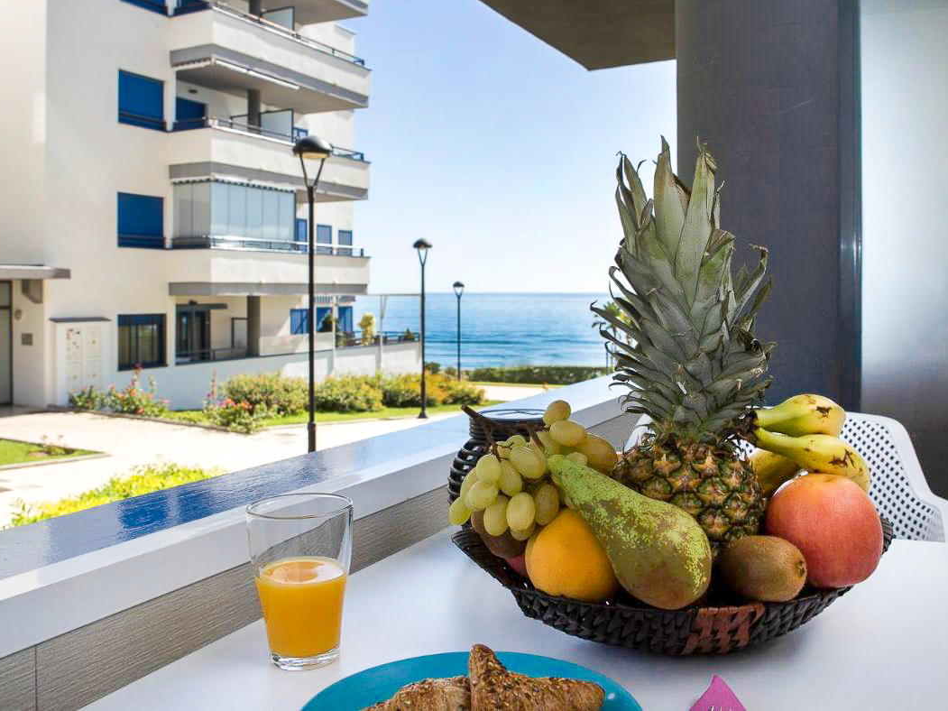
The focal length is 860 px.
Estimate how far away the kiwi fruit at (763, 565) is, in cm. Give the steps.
Edges: (718, 565), (806, 565)
Actual size ≈ 8.1 cm
Apparent size = 806 - 718 = 88 px
Depth = focal length × actual size / apparent size = 860 × 8.1 / 88 = 79.2 cm
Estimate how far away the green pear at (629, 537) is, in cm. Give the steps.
Edges: (571, 458), (670, 610)
Actual size ≈ 15.8 cm
Apparent size = √((670 - 571)² + (610 - 458)²) = 181 px
Depth = focal length × actual size / apparent size = 860 × 15.8 / 181 = 75.1 cm
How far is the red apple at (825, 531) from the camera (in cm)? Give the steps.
Edges: (765, 529), (883, 529)
Actual size ≈ 11.3 cm
Apparent size = 883 - 765 = 118 px
Depth = focal length × actual size / apparent size = 860 × 11.3 / 118 = 82.4 cm
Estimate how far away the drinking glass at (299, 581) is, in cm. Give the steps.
Edges: (300, 492), (300, 670)
Actual size ≈ 16.8 cm
Apparent size = 670 - 492 = 178 px
Depth = focal length × actual size / apparent size = 860 × 16.8 / 178 = 81.2 cm
